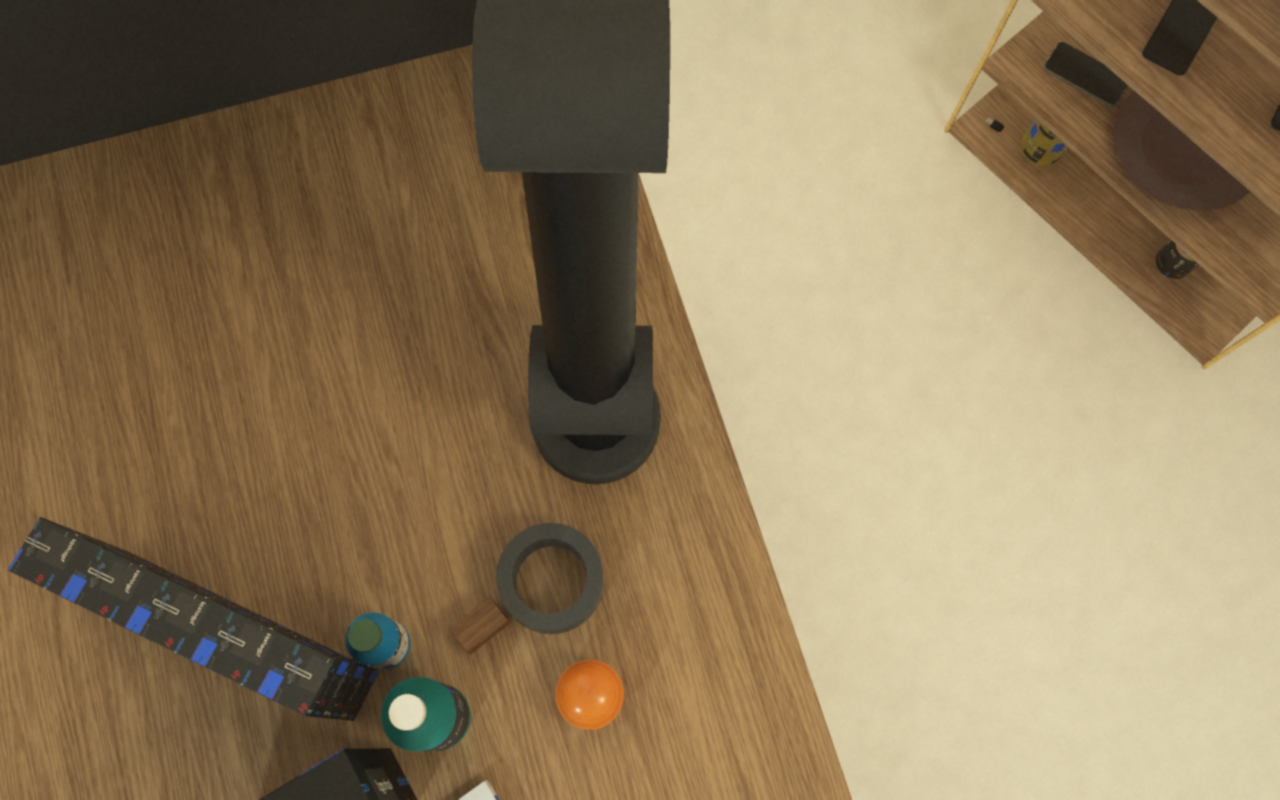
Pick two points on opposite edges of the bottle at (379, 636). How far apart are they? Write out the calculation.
True span ~ 4.9 cm
Opposite edges: (366, 664), (389, 618)
Span in pixels = sqrt((389 - 366)**2 + (664 - 618)**2) = 51 px
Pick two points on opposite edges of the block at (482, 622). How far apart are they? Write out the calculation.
True span ~ 5.2 cm
Opposite edges: (459, 641), (500, 609)
Span in pixels = sqrt((500 - 459)**2 + (641 - 609)**2) = 52 px
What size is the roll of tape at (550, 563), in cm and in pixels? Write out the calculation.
True span ~ 11.1 cm
Opposite edges: (550, 523), (550, 633)
Span in pixels = 633 - 523 = 110 px
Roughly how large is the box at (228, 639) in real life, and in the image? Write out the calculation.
True span ~ 34.4 cm
Opposite edges: (25, 541), (362, 704)
Span in pixels = sqrt((362 - 25)**2 + (704 - 541)**2) = 374 px
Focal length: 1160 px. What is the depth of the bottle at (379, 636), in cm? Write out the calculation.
Depth = focal length * true span / span in pixels = 1160 * 4.9 / 51 = 111.5 cm
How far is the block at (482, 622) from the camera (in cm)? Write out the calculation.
Depth = focal length * true span / span in pixels = 1160 * 5.2 / 52 = 116.0 cm
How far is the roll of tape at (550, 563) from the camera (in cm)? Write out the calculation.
Depth = focal length * true span / span in pixels = 1160 * 11.1 / 110 = 117.1 cm
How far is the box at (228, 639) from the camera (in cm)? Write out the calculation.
Depth = focal length * true span / span in pixels = 1160 * 34.4 / 374 = 106.7 cm
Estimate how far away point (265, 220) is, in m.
1.342
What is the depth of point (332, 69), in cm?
137.5
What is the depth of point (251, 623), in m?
1.021
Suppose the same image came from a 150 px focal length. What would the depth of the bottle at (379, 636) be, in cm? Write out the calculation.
Depth = focal length * true span / span in pixels = 150 * 4.9 / 51 = 14.4 cm
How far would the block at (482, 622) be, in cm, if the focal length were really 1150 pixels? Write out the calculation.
Depth = focal length * true span / span in pixels = 1150 * 5.2 / 52 = 115.0 cm
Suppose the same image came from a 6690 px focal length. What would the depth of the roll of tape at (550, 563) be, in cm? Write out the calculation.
Depth = focal length * true span / span in pixels = 6690 * 11.1 / 110 = 675.1 cm
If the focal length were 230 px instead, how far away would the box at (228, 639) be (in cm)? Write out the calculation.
Depth = focal length * true span / span in pixels = 230 * 34.4 / 374 = 21.2 cm
